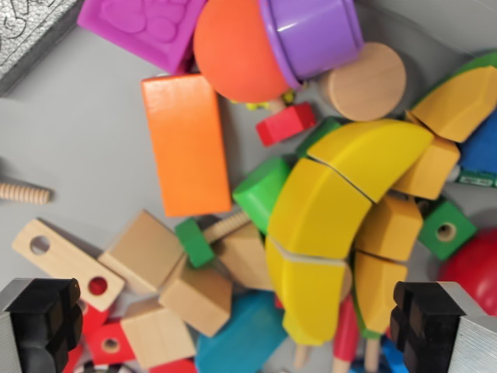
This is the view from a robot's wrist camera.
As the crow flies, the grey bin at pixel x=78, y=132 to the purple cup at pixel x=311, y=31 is 172 millimeters.
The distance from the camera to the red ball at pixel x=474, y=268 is 241 millimeters.
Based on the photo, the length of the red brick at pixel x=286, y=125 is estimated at 35 millimeters.
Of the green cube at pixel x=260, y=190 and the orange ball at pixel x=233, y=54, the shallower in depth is the orange ball.
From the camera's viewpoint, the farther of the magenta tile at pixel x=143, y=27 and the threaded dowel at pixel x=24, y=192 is the threaded dowel.
